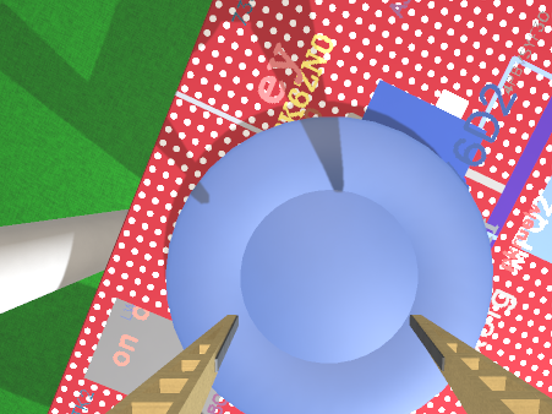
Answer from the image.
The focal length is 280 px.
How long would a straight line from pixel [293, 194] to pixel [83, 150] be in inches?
39.6

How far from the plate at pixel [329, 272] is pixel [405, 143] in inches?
4.3

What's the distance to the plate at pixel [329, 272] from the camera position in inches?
8.3

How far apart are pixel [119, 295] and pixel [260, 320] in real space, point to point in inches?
4.4

